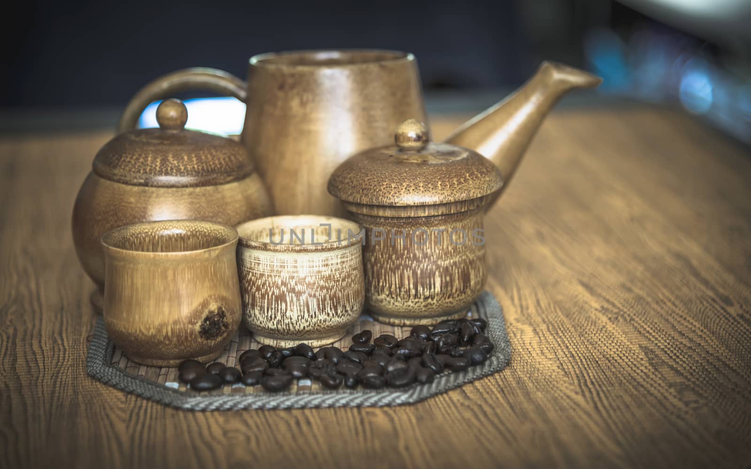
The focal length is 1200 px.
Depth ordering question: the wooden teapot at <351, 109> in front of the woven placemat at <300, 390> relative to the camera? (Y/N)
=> N
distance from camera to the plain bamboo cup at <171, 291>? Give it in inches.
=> 17.2 inches
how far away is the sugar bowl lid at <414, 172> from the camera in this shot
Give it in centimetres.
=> 47.2 centimetres
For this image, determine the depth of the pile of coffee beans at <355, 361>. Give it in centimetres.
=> 45.1 centimetres
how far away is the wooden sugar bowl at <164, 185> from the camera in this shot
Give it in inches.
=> 18.9 inches
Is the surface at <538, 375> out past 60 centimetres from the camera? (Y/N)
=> N
